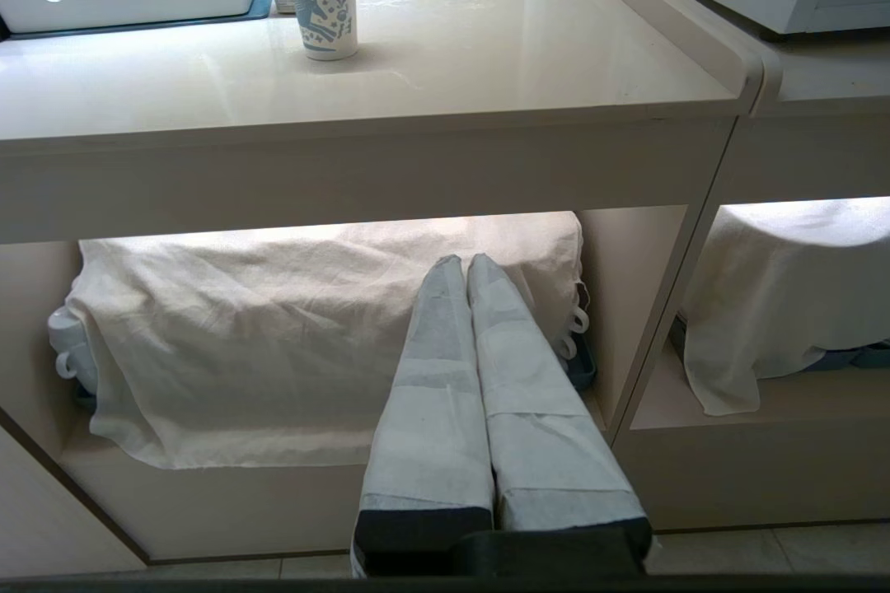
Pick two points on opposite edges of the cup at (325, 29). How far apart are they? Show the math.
Actual size ~ 5.3 cm
Endpoints: (301, 30), (356, 28)
Apparent size = sqrt((356 - 301)**2 + (30 - 28)**2) = 55 px
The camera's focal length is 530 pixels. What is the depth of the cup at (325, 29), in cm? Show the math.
Distance = focal length * actual size / apparent size = 530 * 5.3 / 55 = 51.1 cm
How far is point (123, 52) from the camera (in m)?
0.571
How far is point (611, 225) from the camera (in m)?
0.703
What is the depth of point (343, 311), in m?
0.742
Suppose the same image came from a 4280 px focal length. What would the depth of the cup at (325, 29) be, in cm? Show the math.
Distance = focal length * actual size / apparent size = 4280 * 5.3 / 55 = 412.4 cm
